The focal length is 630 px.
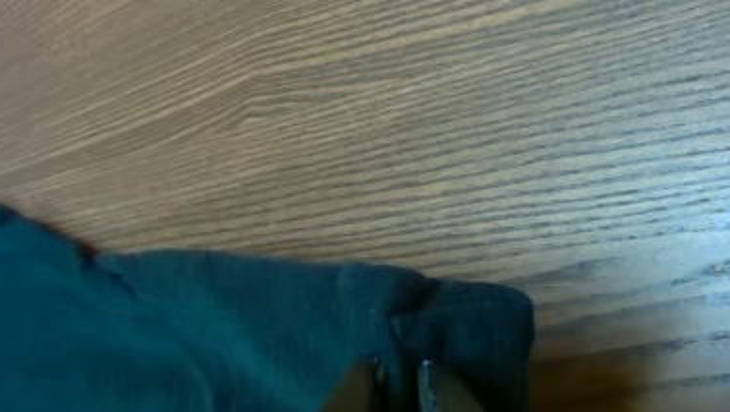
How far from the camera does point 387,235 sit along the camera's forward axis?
0.242 metres

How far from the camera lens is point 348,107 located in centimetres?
26.3

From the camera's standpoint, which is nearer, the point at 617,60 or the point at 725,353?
the point at 725,353

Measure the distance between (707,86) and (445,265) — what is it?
10.4cm

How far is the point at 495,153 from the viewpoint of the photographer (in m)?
0.221

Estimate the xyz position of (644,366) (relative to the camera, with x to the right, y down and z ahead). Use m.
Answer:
(0.082, 0.047, 0.183)

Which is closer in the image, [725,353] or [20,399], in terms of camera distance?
[725,353]

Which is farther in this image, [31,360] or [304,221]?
[31,360]

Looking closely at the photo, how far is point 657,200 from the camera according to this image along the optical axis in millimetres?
187

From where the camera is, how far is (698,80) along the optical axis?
0.185 m

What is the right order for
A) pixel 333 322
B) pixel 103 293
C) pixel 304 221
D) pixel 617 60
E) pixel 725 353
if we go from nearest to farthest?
pixel 725 353, pixel 617 60, pixel 333 322, pixel 304 221, pixel 103 293

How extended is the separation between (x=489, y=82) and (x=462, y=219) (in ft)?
0.169

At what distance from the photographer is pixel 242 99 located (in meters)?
0.301

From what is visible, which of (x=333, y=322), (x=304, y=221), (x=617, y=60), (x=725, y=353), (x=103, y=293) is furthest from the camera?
(x=103, y=293)

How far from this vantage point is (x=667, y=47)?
19.2 cm

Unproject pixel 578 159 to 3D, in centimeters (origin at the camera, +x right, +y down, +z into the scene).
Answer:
(7.1, -1.5, 20.3)

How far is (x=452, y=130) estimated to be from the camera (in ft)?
0.762

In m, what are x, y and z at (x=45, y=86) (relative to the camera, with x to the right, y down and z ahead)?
(-0.206, -0.078, 0.410)

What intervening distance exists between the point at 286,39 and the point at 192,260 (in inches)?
4.40

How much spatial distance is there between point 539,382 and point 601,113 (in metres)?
0.089

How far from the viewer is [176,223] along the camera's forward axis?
0.313m

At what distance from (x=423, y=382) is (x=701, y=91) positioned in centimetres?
14.9

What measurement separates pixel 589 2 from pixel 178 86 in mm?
214
